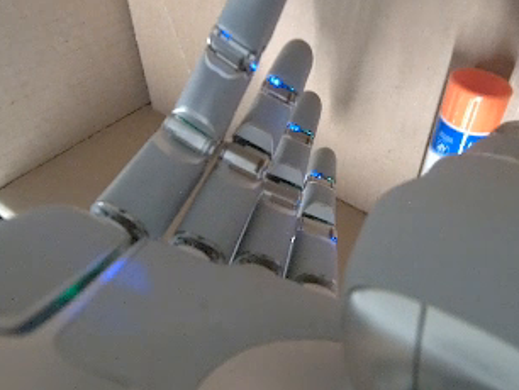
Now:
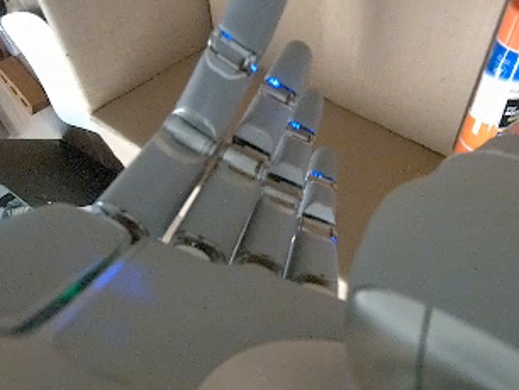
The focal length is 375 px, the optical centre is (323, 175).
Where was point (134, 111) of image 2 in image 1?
[45, 185]
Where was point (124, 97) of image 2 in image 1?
[33, 172]
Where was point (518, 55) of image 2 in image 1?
[461, 133]
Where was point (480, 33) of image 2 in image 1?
[425, 103]
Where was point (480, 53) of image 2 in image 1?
[426, 126]
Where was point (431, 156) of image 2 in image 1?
hidden
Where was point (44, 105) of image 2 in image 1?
out of view
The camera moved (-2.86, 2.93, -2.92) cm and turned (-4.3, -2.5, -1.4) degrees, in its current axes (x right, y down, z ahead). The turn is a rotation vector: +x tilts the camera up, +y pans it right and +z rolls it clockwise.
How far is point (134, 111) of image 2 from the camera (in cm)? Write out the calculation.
Match in image 1: (45, 185)
Lens distortion: small
Without the rotation = (45, 185) rotated by (4.3, 2.5, 1.4) degrees = (69, 151)
Parallax in x = 69 - 134 = -65 px
Pixels from centre = 69 - 323 = -254 px
Depth = (focal length · move right - pixels from centre · move ahead) / parallax = (375 · (-2.86) - (-254) · (-2.92)) / (-65) = (-1072.5 - 741.68) / (-65) = -1814.18 / (-65) = 27.9 cm
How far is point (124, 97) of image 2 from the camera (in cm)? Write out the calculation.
Match in image 1: (33, 172)
Lens distortion: small, but non-square pixels can throw off triangulation
Depth ≈ 28.4 cm
